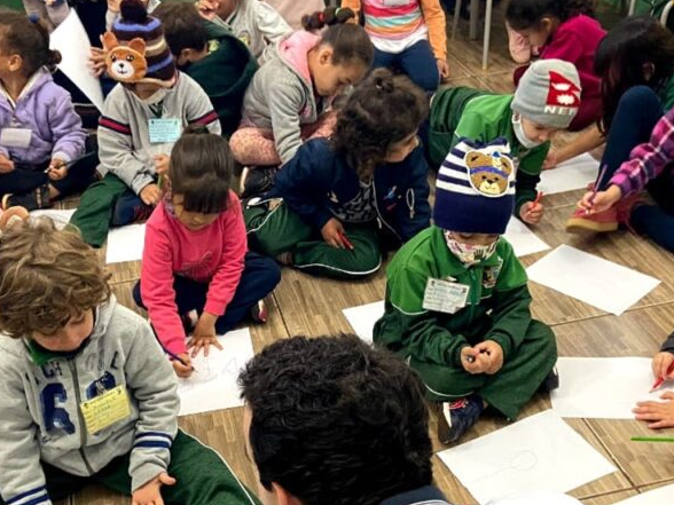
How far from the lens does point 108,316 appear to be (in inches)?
65.7

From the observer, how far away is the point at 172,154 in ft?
6.87

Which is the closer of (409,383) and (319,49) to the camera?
(409,383)

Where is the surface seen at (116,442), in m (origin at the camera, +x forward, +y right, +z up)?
(1.80, -0.49, -0.43)

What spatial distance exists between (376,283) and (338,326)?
274mm

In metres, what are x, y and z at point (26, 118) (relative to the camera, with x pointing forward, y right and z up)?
(3.01, -1.15, 0.50)

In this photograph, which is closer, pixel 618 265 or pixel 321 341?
pixel 321 341

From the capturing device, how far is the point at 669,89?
2937 mm

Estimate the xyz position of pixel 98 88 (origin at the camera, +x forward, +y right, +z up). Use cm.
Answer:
(327, -96, 66)

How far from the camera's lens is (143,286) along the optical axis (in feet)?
7.27

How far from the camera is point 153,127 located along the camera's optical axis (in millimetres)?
2891

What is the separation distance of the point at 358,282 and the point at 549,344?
742mm

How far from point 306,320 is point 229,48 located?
52.6 inches

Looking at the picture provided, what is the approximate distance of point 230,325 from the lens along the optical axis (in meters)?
2.42

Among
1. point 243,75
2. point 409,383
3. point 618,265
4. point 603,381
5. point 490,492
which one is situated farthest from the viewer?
point 243,75

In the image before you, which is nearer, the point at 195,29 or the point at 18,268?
the point at 18,268

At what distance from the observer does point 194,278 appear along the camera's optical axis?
7.85ft

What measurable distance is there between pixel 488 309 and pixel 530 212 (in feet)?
2.65

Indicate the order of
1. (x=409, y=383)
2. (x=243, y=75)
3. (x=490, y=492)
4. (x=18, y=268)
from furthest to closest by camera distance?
(x=243, y=75) → (x=490, y=492) → (x=18, y=268) → (x=409, y=383)

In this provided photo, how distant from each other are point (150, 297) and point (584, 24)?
2.09m

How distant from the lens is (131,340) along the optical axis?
1714mm

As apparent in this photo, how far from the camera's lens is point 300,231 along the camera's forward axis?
2.68 meters

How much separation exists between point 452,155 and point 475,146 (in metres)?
0.06
